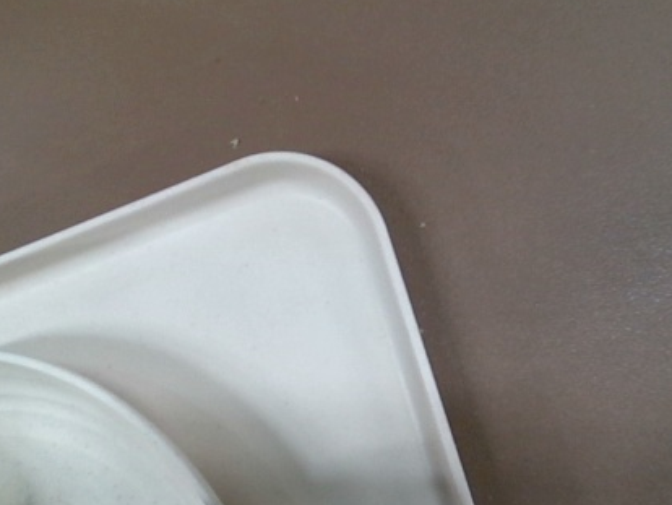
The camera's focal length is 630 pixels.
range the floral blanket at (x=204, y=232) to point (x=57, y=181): not in frame
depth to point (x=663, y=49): 17.5 cm
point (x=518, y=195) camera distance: 17.7 cm
